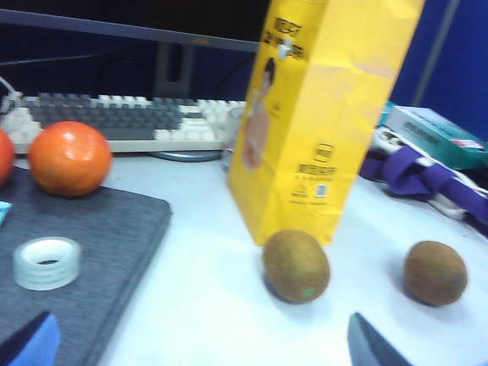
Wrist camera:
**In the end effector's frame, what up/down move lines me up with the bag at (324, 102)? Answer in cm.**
down by 5 centimeters

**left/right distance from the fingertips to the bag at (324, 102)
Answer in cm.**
right by 9 centimeters

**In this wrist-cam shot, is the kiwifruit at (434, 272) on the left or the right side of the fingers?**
right

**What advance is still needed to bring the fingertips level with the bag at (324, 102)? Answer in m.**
0.29 meters

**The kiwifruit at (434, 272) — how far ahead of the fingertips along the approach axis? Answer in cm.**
21 centimeters

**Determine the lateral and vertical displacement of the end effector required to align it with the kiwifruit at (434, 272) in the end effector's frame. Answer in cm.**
right by 20 centimeters and down by 19 centimeters

